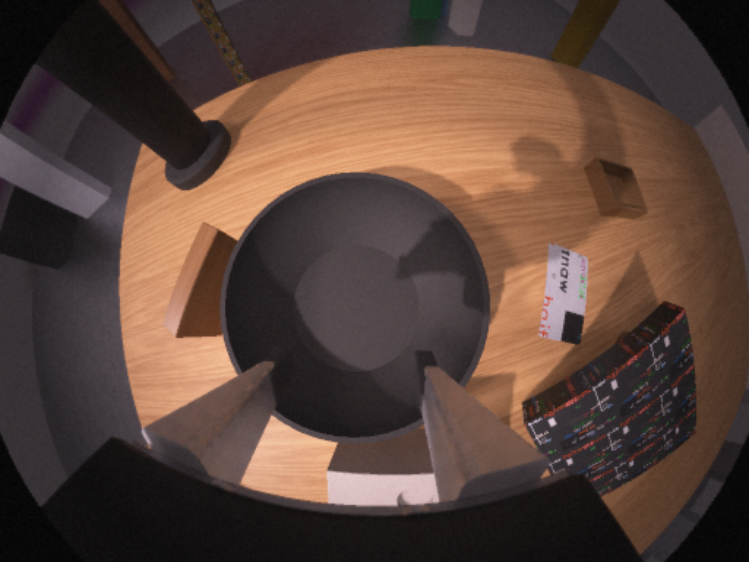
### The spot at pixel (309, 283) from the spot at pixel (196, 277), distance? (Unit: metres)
0.084 m

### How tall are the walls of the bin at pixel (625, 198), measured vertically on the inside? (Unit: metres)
0.024 m

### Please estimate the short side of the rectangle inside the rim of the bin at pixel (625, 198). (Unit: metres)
0.056 m

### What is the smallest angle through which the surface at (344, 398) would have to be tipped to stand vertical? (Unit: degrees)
42 degrees

